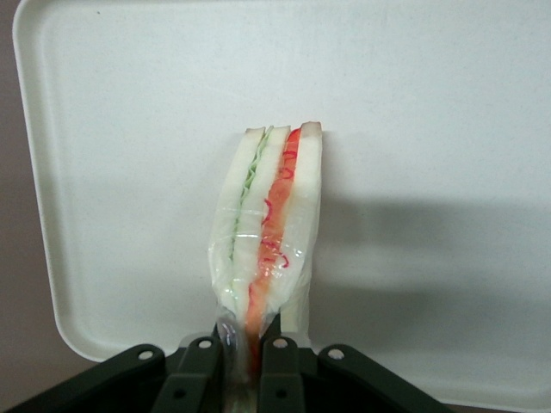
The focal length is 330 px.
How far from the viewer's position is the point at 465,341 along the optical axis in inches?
8.93

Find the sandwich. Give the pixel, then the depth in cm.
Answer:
[271,224], 14.0 cm

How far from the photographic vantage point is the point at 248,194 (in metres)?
0.15

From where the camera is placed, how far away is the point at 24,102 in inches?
9.06

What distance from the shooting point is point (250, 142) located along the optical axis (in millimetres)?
176

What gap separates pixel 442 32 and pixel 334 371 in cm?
18.9

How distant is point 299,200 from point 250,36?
0.393 ft

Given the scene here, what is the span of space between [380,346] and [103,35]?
281 mm

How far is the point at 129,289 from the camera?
0.26 m

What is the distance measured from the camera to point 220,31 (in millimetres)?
205

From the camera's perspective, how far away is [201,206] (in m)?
0.23

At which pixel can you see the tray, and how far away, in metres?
(129, 129), 0.227 metres

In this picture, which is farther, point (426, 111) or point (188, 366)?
point (426, 111)

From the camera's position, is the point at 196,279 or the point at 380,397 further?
the point at 196,279

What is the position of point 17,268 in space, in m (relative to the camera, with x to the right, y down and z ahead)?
(-0.211, 0.047, 0.269)

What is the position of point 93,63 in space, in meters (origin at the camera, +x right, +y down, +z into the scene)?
(-0.123, -0.098, 0.220)

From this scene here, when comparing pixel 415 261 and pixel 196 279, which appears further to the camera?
pixel 196 279

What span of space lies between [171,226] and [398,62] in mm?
182

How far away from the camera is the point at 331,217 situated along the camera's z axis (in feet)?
0.72
